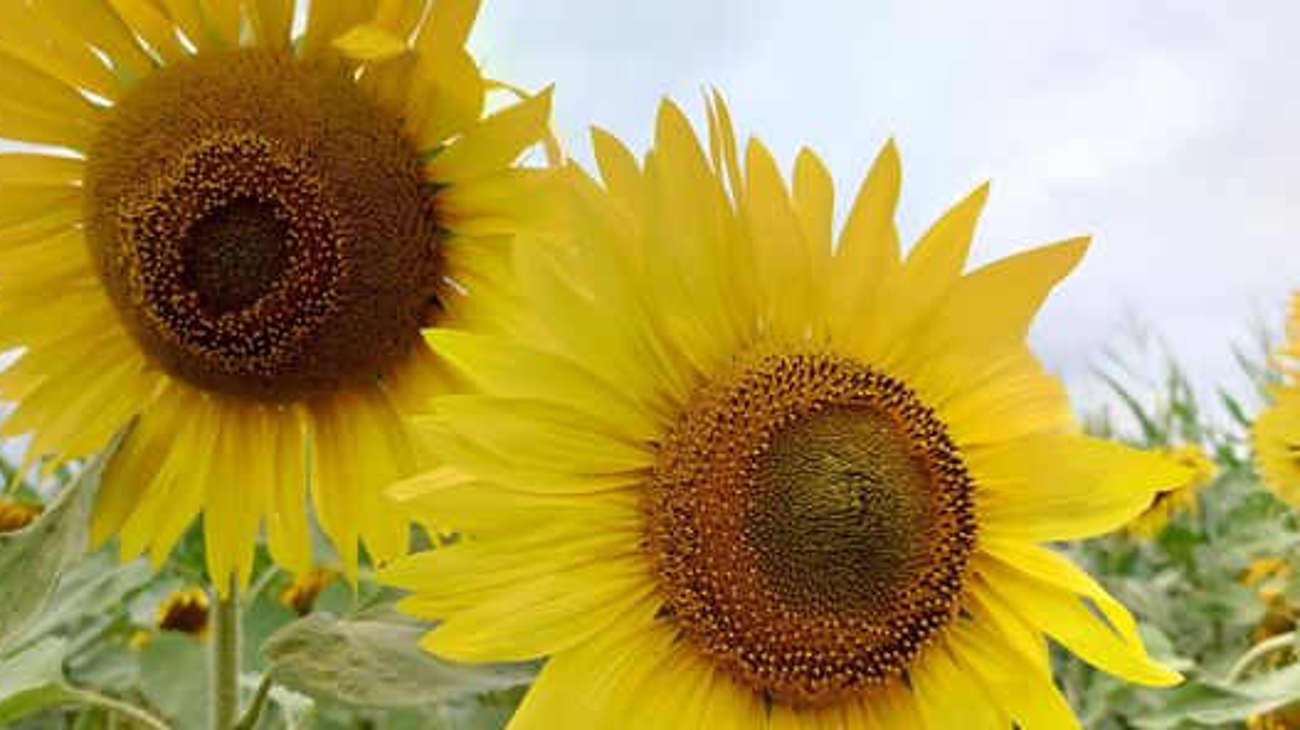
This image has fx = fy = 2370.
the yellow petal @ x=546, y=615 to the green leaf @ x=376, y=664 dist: 79mm
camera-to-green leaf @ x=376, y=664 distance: 736mm
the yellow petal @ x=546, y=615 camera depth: 680mm
